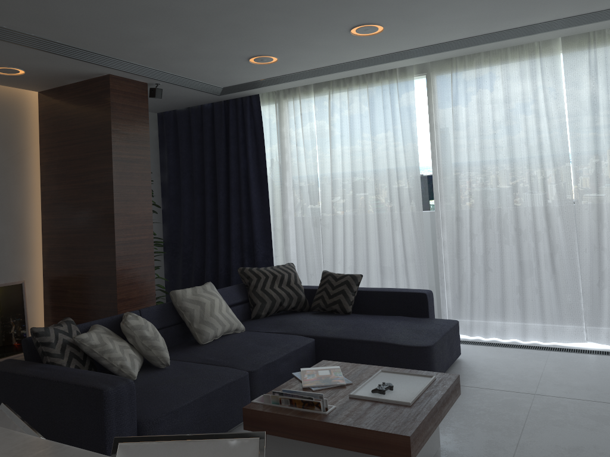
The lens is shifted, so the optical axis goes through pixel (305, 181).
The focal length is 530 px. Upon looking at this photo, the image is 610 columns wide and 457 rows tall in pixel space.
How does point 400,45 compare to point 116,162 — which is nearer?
point 400,45

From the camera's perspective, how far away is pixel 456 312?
15.8 feet

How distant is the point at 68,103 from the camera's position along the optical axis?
5011 millimetres

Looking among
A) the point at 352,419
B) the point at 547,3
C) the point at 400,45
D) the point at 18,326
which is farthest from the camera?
the point at 18,326

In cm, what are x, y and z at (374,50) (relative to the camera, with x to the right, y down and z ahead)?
(59, -111, 445)

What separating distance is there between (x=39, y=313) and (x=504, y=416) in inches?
172

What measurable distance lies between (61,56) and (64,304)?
2331 mm

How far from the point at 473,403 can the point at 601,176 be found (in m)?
2.21

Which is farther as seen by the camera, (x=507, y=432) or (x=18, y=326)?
(x=18, y=326)

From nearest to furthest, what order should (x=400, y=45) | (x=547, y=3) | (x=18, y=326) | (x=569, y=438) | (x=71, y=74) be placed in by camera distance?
(x=569, y=438) < (x=547, y=3) < (x=400, y=45) < (x=71, y=74) < (x=18, y=326)

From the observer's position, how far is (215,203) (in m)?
6.23

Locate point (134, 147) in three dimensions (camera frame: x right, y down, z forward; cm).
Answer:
(-160, -32, 493)

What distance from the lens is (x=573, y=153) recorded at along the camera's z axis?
14.3 feet

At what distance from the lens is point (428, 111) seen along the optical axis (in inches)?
201

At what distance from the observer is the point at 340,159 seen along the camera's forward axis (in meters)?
5.51

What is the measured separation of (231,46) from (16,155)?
8.47 feet

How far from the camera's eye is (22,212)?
5.14 meters

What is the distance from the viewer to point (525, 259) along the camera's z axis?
452cm

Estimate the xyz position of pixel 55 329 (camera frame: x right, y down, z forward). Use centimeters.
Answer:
(-136, 81, 287)

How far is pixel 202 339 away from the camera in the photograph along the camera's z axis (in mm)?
3700

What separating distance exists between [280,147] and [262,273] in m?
1.61

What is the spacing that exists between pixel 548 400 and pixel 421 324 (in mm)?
1045

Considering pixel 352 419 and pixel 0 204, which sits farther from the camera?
pixel 0 204
